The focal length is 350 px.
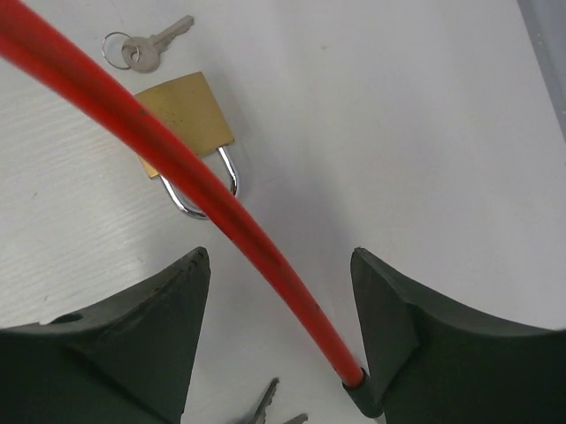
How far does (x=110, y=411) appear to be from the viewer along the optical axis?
6.9 centimetres

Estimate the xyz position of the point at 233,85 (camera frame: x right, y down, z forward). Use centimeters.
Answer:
(-2.8, -7.2, 19.2)

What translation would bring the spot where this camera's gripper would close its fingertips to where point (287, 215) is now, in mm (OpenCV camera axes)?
(4, -17, 50)

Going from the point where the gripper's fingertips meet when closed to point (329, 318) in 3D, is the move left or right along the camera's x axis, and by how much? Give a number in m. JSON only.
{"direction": "right", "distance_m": 0.028}

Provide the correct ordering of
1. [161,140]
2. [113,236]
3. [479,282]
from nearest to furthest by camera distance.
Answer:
[161,140], [113,236], [479,282]

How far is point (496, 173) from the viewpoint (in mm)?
236

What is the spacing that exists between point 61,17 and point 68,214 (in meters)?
0.099

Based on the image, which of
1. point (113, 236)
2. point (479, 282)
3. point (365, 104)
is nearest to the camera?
point (113, 236)

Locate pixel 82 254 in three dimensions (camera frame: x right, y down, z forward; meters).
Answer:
(-0.103, 0.021, 0.174)

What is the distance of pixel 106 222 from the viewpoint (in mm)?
177

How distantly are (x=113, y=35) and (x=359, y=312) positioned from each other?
0.597ft

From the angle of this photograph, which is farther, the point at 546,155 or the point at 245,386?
the point at 546,155

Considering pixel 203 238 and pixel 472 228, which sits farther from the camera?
pixel 472 228

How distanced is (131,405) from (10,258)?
136 millimetres

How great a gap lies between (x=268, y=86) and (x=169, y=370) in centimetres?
15.7

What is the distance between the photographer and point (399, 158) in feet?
0.714

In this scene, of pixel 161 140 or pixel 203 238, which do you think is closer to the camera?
pixel 161 140

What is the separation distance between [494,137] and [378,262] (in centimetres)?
17.5

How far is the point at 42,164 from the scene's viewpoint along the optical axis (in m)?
0.170

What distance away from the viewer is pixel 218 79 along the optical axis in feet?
0.625

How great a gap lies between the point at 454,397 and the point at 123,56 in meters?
0.200

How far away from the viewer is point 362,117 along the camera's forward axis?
21.1 cm

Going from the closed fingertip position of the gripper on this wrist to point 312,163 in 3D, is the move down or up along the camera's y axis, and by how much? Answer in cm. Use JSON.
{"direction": "up", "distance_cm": 4.7}

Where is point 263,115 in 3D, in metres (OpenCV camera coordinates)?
(-0.012, -0.057, 0.196)

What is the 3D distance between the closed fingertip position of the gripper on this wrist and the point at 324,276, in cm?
6.4

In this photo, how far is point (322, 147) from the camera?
20.5 cm

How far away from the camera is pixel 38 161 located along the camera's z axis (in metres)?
0.169
